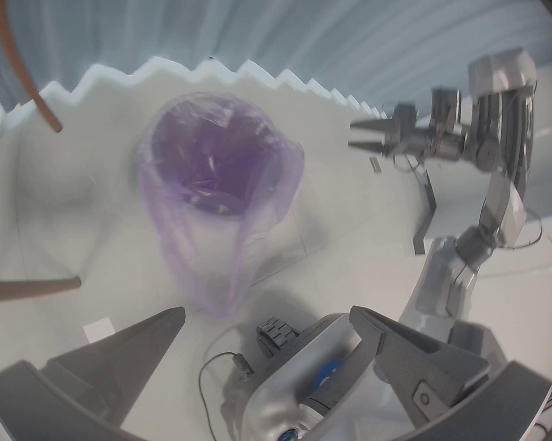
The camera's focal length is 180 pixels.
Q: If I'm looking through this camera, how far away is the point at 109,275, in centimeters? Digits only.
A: 28.3
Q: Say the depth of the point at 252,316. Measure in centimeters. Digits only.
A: 45.1
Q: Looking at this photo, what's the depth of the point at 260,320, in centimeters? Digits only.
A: 46.2
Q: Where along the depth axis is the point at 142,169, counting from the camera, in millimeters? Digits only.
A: 176
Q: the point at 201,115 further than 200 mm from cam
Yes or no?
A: yes
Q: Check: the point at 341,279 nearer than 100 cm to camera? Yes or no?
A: yes
